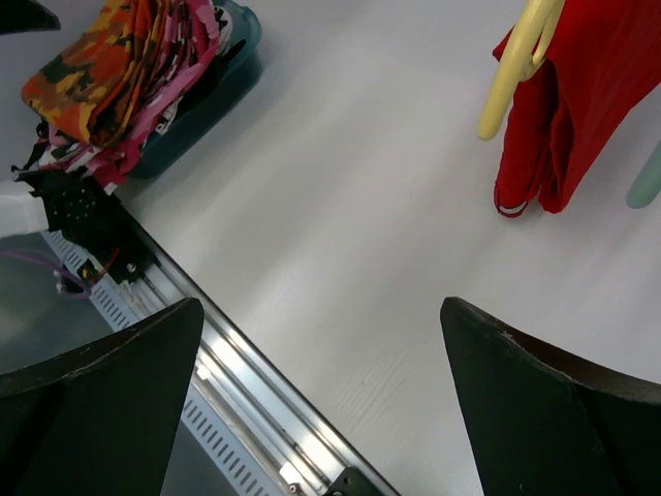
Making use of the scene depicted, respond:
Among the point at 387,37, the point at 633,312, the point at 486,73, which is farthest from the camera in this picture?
the point at 387,37

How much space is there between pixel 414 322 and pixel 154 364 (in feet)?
1.35

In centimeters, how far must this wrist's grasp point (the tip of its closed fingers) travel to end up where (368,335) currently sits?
36.2

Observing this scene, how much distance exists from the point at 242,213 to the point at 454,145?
324mm

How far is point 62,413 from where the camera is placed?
0.07 meters

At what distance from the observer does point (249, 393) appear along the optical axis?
510 mm

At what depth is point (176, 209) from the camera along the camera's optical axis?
0.65 meters

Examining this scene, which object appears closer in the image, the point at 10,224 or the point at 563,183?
the point at 563,183

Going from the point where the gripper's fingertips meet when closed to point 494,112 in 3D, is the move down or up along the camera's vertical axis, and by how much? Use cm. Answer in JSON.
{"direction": "up", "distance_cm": 8.2}

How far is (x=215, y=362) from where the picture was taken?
0.54 m

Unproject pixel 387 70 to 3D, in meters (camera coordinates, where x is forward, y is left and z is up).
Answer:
(0.639, -0.091, 0.287)

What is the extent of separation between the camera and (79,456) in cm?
7.6

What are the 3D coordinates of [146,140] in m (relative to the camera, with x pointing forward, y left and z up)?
(0.578, 0.265, 0.160)

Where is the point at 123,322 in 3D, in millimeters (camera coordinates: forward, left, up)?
(592, 305, -105)

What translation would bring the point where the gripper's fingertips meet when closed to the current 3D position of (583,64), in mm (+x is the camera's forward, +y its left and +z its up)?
(77, -146, 126)

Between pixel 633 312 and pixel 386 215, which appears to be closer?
pixel 633 312

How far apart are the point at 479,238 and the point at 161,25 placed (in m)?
0.49

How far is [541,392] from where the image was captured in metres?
0.08

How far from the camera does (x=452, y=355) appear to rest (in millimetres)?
140

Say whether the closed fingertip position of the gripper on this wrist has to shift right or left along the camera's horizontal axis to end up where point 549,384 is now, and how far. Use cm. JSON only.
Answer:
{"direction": "right", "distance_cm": 4.7}

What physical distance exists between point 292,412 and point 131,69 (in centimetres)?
48.1

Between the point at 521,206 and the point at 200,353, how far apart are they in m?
0.45

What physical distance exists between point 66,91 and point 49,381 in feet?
2.07

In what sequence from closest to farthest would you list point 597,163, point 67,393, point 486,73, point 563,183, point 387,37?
point 67,393, point 563,183, point 597,163, point 486,73, point 387,37

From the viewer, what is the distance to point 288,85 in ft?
2.24

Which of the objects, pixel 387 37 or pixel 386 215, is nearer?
pixel 386 215

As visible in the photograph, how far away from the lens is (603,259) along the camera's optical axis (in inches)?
18.01
